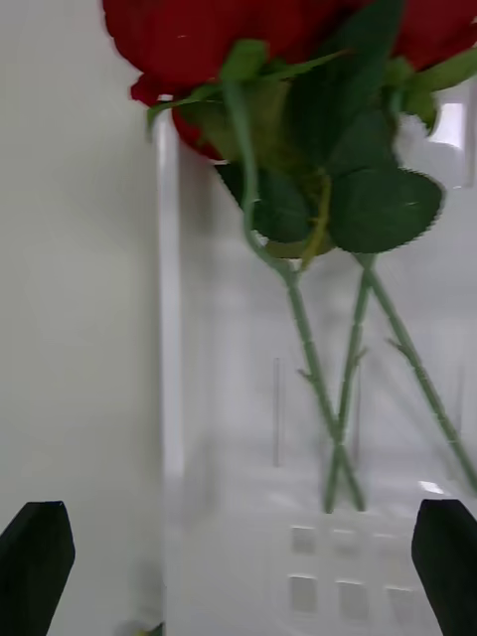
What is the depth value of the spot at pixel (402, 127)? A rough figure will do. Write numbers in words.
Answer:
twenty-three centimetres
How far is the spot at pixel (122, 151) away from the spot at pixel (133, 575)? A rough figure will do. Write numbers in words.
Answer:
thirty-one centimetres
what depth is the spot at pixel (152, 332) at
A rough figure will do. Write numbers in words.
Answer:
twenty-eight centimetres
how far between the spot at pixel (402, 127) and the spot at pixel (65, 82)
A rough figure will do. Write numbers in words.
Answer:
twenty-three centimetres
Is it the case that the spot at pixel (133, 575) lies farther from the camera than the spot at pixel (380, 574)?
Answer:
yes
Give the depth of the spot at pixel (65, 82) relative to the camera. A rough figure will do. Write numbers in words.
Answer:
twenty-seven centimetres
